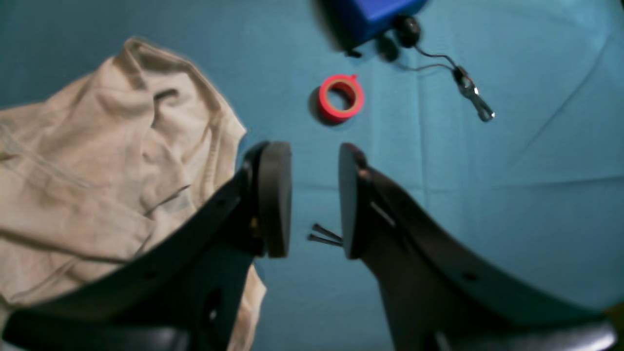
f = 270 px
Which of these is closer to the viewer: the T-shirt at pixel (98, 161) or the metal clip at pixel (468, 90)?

The T-shirt, by the look of it.

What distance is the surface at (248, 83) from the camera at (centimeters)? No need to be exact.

Depth: 25 cm.

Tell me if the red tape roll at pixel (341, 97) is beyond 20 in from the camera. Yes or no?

No.

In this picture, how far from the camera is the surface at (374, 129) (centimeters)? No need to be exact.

Looks like 28 cm.

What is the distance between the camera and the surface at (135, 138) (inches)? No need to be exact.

Maybe 8 in.

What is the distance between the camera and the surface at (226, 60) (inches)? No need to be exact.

It's about 10 in away.

